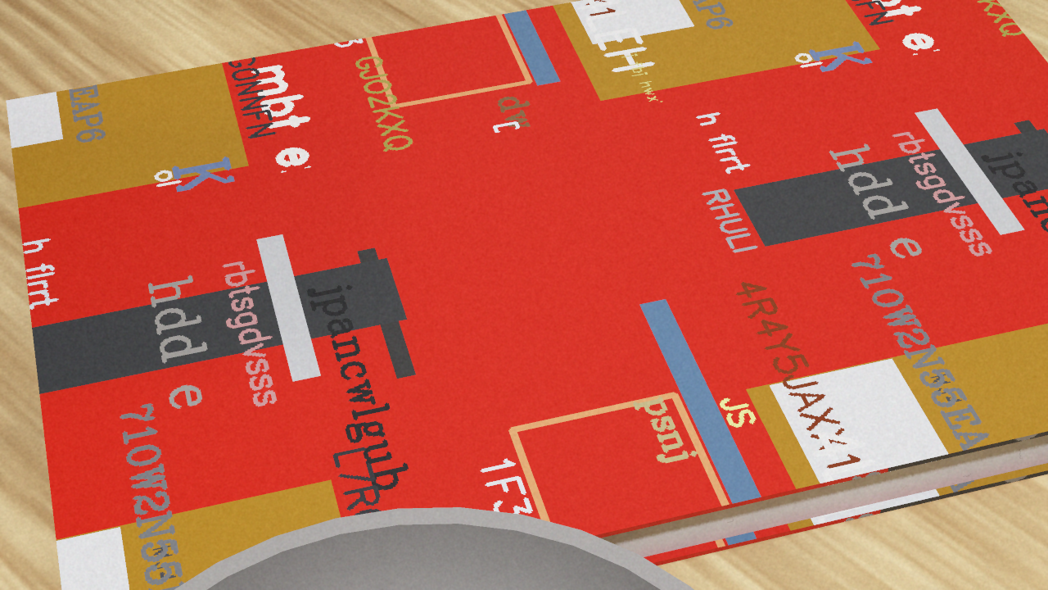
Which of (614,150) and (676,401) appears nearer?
(676,401)

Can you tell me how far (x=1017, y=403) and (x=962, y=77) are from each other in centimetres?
8.9

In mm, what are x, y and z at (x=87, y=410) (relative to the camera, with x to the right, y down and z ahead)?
(-73, 19, 303)

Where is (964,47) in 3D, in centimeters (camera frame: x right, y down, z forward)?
(9.0, -5.1, 37.2)

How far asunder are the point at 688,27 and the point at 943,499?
12.4 centimetres

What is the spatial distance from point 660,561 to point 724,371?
0.117ft

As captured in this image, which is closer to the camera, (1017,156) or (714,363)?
(714,363)

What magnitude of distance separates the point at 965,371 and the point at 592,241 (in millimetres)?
71

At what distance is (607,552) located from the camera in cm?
25.3

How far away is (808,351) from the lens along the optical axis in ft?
1.017

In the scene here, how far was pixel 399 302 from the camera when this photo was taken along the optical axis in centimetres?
32.0

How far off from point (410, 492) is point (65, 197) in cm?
10.0

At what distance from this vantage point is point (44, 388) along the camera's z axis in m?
0.307

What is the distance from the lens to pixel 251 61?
0.373 meters

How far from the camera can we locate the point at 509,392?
304 mm

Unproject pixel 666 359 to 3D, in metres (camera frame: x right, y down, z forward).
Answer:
(0.024, 0.011, 0.309)

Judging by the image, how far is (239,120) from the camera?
1.177ft

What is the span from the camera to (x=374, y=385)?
1.004 ft

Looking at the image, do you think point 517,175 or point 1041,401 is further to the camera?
point 517,175

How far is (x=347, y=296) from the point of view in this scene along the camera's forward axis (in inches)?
12.67

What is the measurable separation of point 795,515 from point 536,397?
0.153ft
